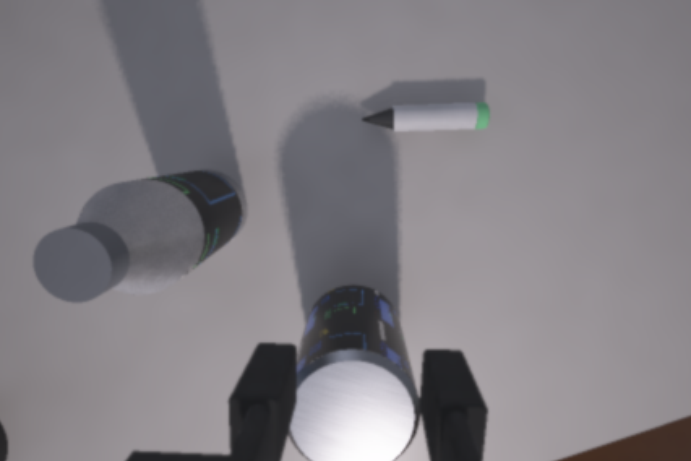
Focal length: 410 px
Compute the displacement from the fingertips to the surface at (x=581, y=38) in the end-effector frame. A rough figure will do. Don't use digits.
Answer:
fifteen centimetres right; thirteen centimetres up; twenty-two centimetres forward
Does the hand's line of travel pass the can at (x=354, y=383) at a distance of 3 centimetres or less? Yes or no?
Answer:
no
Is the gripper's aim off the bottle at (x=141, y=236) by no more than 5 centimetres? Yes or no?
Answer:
no
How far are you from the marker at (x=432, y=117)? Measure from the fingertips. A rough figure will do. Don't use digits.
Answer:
twenty-one centimetres
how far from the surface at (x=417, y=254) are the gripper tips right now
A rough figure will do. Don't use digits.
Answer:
twenty-two centimetres
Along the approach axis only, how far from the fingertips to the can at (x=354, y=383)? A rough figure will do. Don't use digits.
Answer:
ten centimetres
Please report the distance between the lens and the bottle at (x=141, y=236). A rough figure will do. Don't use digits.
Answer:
eighteen centimetres
